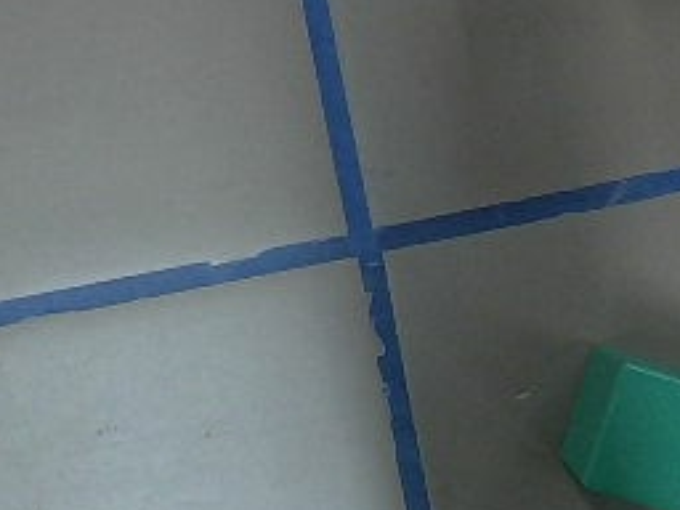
Input: How far off is the point at <452, 99> from whoever took this picture, in meters? Digits only.
Output: 0.49
Input: Could you tell me how far apart the point at <452, 99> and the point at <633, 99> really are, in meters? Digits only.
Output: 0.07
Input: How much distance separates the camera from the point at <641, 330>, in meters? Digits only.
Output: 0.50
Input: The point at <641, 330> from the point at <288, 219>, distance, in meters? Digits only.
Output: 0.15
